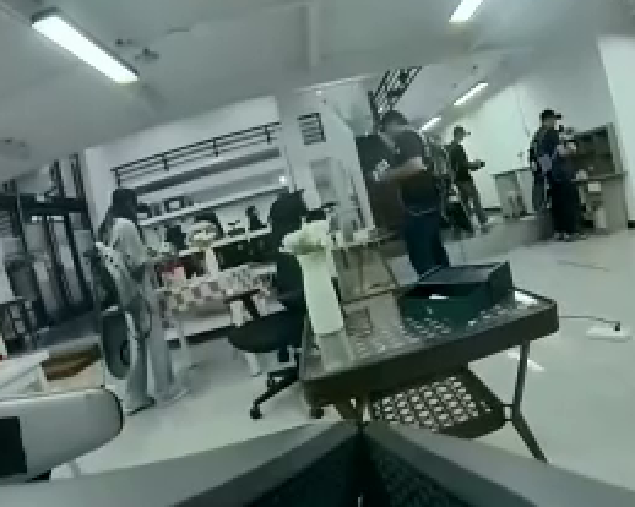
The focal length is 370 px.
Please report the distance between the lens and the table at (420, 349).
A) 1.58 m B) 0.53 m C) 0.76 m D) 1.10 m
C
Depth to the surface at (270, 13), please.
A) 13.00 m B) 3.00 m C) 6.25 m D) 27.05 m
B
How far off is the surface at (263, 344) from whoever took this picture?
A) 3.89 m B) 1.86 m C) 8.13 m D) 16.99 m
B
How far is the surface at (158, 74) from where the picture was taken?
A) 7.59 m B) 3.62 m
B
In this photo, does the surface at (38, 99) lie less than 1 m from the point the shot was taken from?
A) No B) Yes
A
